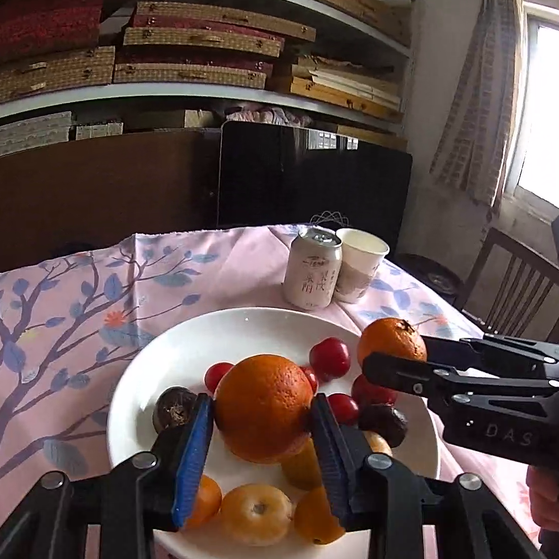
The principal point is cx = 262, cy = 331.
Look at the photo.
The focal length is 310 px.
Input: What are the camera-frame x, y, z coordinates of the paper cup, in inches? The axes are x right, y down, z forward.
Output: (4.9, -3.6, 13.9)
